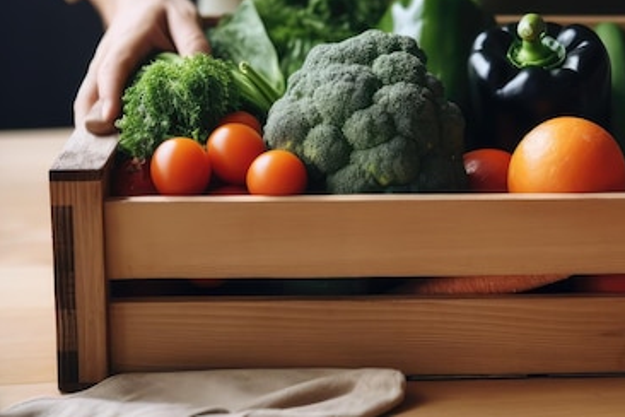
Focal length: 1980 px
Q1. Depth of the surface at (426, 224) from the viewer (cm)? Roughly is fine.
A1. 114 cm

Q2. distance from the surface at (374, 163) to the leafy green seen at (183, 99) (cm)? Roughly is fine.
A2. 14 cm

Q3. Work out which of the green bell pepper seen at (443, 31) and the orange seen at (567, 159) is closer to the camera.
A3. the orange

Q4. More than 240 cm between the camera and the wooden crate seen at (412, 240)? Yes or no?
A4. no

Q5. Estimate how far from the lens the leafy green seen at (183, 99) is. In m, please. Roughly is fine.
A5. 1.23 m

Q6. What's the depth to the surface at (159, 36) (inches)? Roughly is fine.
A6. 54 in

